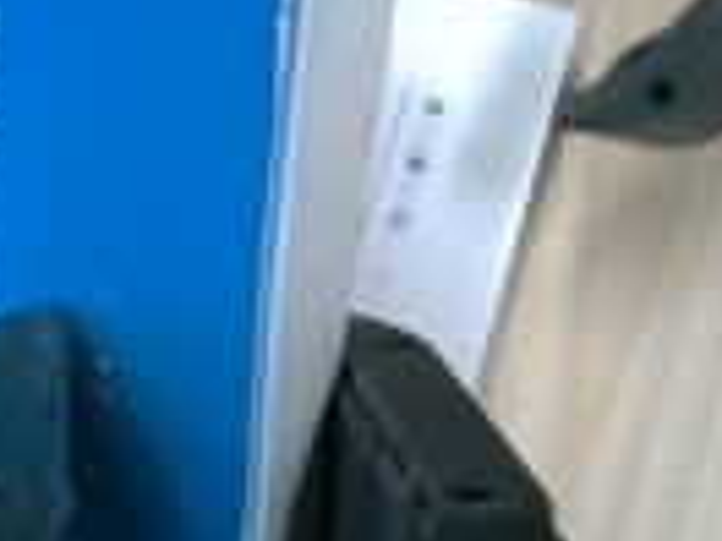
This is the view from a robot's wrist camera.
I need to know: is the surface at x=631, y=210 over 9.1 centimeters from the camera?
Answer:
Yes
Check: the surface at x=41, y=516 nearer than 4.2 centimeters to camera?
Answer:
No
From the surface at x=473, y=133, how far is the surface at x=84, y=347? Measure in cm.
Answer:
~6.9 centimeters
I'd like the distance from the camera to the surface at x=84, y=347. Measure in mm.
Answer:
~119 millimeters
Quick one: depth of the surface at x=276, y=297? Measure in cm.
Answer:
~9.1 centimeters
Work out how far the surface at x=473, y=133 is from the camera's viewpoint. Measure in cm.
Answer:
~16.7 centimeters
